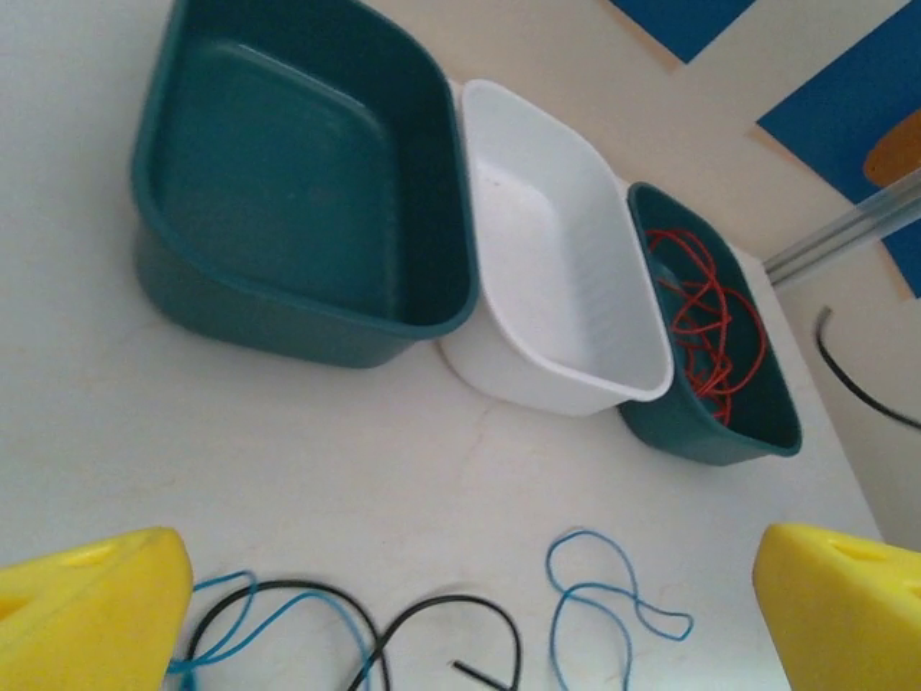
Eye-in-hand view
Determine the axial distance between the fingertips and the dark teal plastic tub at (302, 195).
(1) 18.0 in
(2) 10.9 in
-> 2
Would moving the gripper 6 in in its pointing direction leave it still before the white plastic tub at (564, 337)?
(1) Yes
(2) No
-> 1
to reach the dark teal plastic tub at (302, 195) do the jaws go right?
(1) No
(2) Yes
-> 1
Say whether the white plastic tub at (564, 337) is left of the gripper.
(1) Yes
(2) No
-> 2
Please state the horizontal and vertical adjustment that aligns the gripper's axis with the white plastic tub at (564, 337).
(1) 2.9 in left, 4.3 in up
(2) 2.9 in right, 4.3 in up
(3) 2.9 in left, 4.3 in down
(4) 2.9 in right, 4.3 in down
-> 4
